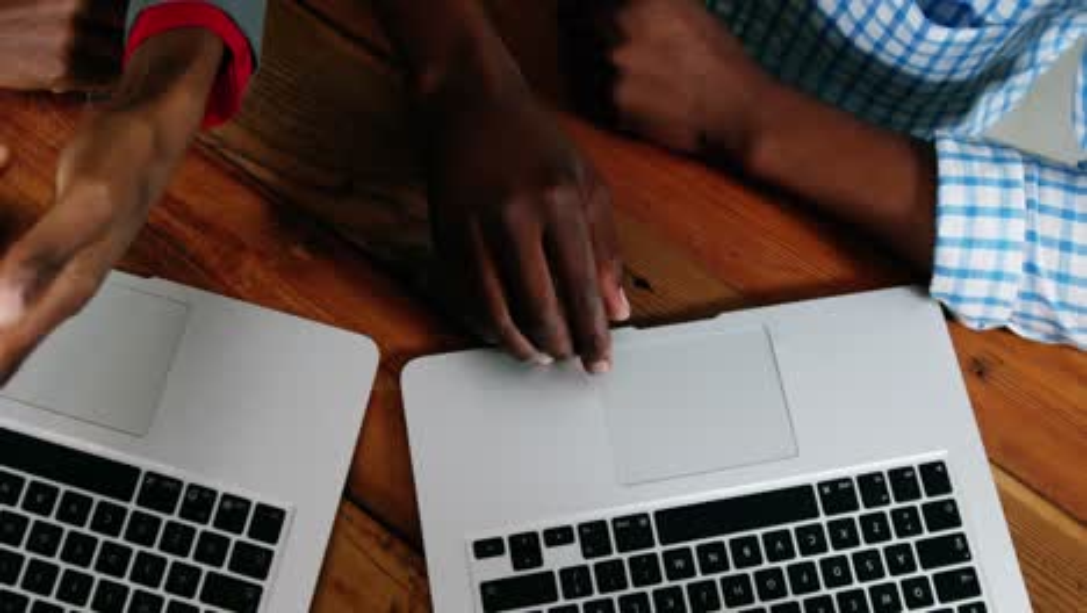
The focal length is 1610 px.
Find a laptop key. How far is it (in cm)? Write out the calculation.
Location: (737, 514)
Edges: (658, 528), (816, 502)
Apparent span = √((816 - 658)² + (528 - 502)²) = 160 px
True span ≈ 9.3 cm
Depth = focal length · true span / apparent span = 1610 · 9.3 / 160 = 93.6 cm
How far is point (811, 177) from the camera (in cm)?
99.7
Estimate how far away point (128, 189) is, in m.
0.784
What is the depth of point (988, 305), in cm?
97.7
